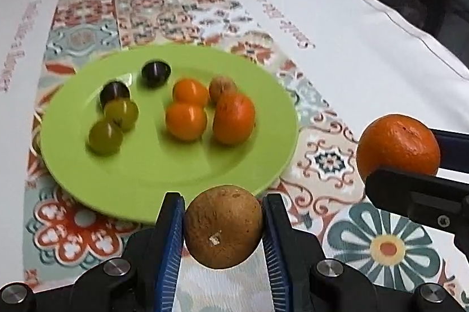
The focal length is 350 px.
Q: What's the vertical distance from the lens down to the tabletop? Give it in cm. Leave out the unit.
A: 21.0
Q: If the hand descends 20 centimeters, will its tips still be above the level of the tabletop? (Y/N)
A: N.
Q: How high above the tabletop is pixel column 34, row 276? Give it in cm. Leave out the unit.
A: 0.0
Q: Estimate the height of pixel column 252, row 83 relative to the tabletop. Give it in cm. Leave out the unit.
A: 1.7
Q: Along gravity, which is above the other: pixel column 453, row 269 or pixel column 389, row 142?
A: pixel column 389, row 142
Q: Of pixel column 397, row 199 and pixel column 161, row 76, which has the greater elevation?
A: pixel column 397, row 199
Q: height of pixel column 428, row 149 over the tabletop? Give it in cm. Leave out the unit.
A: 11.9
